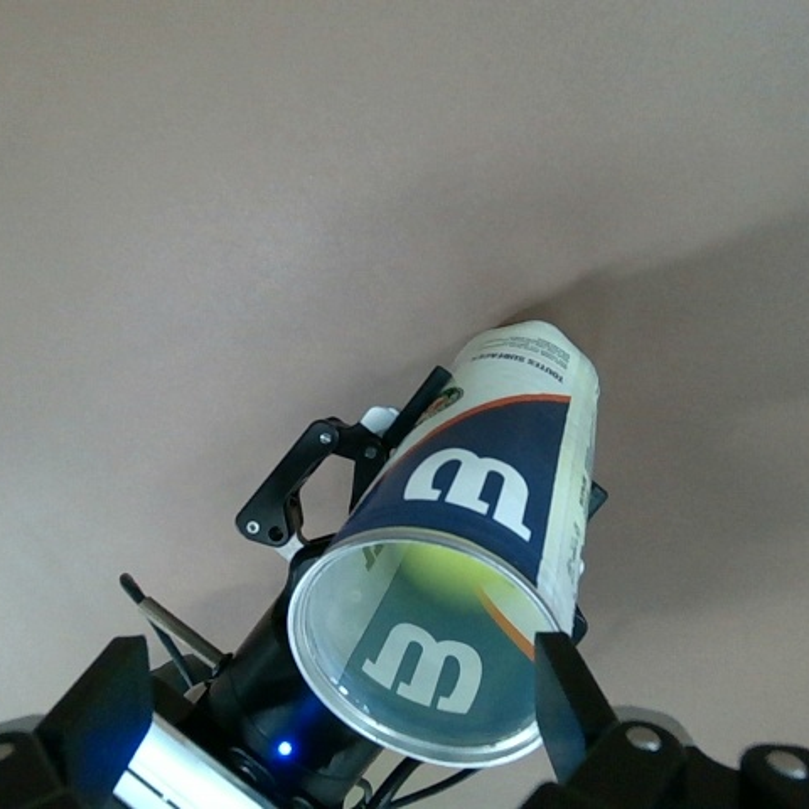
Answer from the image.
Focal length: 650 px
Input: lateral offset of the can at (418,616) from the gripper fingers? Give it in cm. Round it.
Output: Roughly 2 cm to the right for the can at (418,616).
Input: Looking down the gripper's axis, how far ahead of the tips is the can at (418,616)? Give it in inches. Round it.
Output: I'd say 2 in.
